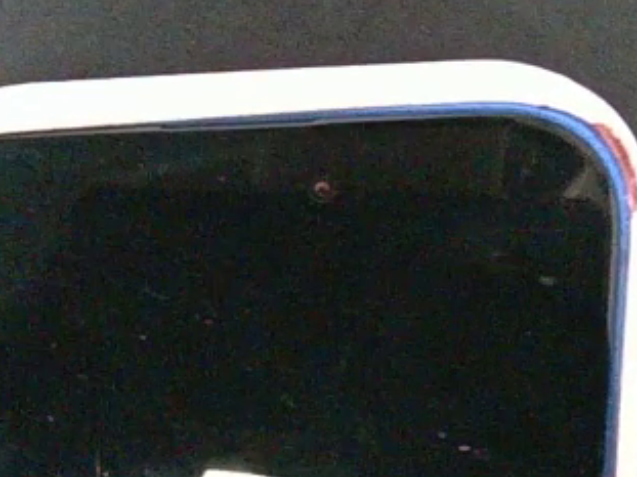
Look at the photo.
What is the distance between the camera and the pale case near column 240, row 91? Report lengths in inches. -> 3.2
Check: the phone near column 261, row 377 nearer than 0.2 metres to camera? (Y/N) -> Y
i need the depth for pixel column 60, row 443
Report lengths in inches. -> 3.6
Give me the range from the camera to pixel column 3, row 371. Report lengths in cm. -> 8.9
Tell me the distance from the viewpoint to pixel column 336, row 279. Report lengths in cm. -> 8.5
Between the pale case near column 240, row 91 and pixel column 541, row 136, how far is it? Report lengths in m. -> 0.031
